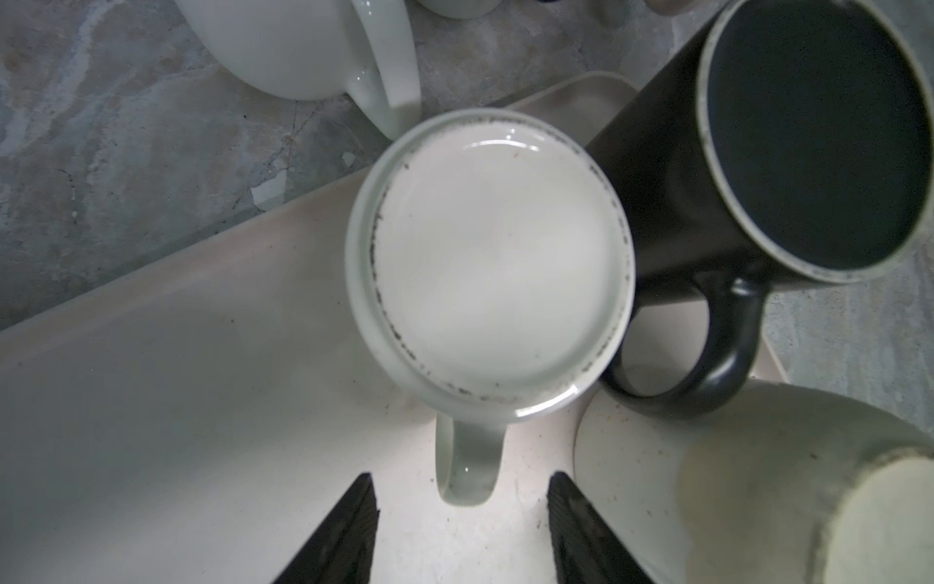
To make the black mug at (763,159) bump the white mug at (488,250) by a sideways shove, should the shove go rightward or leftward, as the camera sees it?
(A) rightward
(B) leftward
Answer: (B)
Counting items across the picture from one side, which side, right or left, should you count from for the white mug at (488,250) to be counted before the black mug at (763,159)?
(A) left
(B) right
Answer: (A)
Relative to the tray at (202,404), is steering to the left a move toward or away from it?
(A) toward
(B) away from
Answer: (A)
